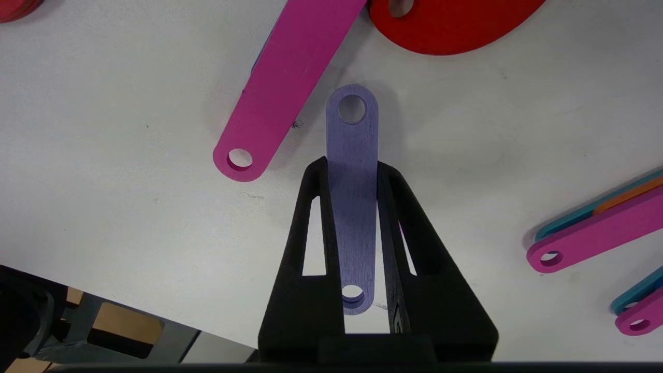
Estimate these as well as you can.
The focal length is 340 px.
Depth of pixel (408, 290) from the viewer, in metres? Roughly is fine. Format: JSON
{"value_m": 0.07}
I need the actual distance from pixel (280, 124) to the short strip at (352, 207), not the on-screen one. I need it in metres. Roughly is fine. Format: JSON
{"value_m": 0.04}
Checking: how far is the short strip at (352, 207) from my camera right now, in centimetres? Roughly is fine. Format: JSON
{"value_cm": 12}
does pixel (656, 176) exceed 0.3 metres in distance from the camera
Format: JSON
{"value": false}
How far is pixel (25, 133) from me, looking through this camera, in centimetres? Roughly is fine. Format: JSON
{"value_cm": 13}
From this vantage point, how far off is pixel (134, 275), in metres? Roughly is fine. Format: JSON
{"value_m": 0.17}
